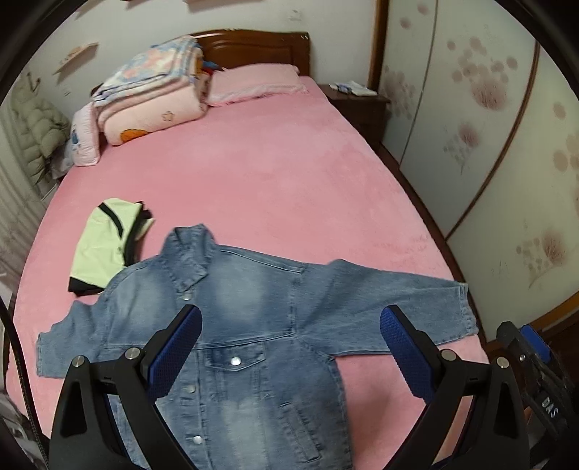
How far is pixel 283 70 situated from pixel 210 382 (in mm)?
1664

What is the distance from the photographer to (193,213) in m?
0.603

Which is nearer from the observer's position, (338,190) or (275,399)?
(275,399)

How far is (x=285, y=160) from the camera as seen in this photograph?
2.416 feet

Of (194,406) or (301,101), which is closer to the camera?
(194,406)

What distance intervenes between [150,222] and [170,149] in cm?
46.1

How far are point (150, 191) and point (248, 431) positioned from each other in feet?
2.556

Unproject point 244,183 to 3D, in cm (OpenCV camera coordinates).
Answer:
(-13.7, -19.2, 67.0)

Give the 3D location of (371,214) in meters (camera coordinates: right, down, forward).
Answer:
(0.230, -0.087, 0.585)

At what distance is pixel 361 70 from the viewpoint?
141.5 centimetres

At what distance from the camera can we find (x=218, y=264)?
1.642ft

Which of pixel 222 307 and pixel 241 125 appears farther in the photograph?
pixel 241 125

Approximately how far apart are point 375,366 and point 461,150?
1208 mm

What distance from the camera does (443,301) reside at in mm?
424

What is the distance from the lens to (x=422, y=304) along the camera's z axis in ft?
1.385

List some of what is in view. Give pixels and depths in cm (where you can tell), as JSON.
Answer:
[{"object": "pink pillow", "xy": [253, 83], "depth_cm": 110.1}, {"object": "blue denim jacket", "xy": [253, 325], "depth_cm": 42.0}, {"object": "nightstand", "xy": [356, 101], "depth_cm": 127.7}, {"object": "pink bed", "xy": [271, 173], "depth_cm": 69.4}, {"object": "padded coat", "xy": [36, 130]}]

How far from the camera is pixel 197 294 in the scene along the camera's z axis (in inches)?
18.16

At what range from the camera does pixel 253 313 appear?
437 millimetres
